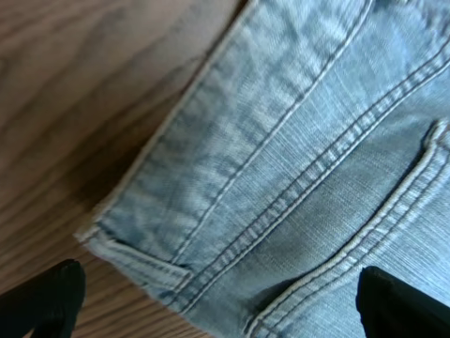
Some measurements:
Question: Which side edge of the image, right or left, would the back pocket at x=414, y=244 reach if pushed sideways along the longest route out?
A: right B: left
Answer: B

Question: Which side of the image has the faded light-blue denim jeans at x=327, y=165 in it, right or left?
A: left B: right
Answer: B

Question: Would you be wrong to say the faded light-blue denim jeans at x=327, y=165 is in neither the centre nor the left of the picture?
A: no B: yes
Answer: A

